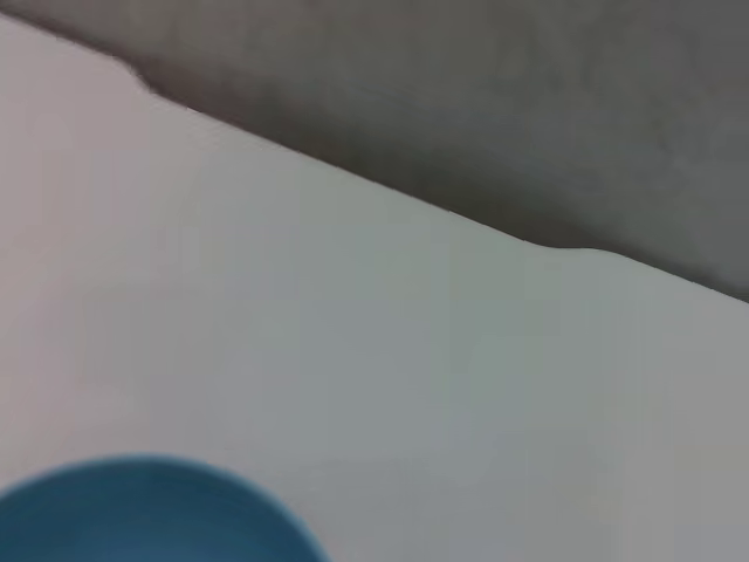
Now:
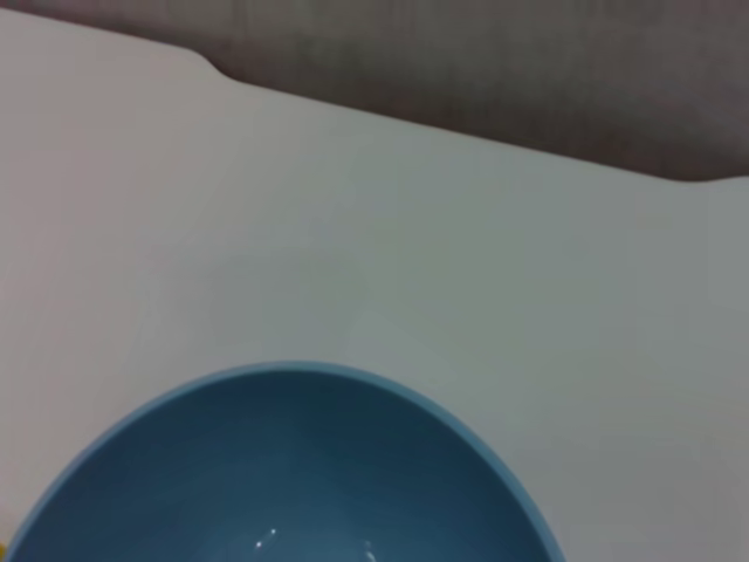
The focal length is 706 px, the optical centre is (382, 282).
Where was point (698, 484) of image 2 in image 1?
[516, 497]
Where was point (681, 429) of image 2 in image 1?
[509, 450]
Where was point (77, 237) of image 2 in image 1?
out of view
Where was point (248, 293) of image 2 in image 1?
[140, 288]
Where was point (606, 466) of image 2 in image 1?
[442, 474]
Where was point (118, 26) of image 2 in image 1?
[50, 27]
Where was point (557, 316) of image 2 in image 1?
[420, 344]
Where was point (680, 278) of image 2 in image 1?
[528, 325]
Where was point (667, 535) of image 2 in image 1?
[484, 537]
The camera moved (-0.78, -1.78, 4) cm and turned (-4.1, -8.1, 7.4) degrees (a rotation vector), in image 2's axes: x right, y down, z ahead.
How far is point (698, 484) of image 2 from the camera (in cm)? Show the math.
In image 1: (516, 497)
Lens distortion: small
Without the rotation = (516, 497) rotated by (4.1, 8.1, -7.4) degrees = (644, 425)
Shift in y = 425 - 484 = -59 px
Pixels from centre = 425 - 282 = 143 px
Depth = (focal length * move down - pixels from centre * move ahead) / shift = (706 * (-1.78) - 143 * 4) / (-59) = (-1256.68 - 572) / (-59) = -1828.68 / (-59) = 31.0 cm
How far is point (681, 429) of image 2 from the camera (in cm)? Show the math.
In image 1: (509, 450)
Lens distortion: small
Without the rotation = (509, 450) rotated by (4.1, 8.1, -7.4) degrees = (631, 378)
Shift in y = 378 - 429 = -51 px
Pixels from centre = 378 - 282 = 96 px
Depth = (focal length * move down - pixels from centre * move ahead) / shift = (706 * (-1.78) - 96 * 4) / (-51) = (-1256.68 - 384) / (-51) = -1640.68 / (-51) = 32.2 cm
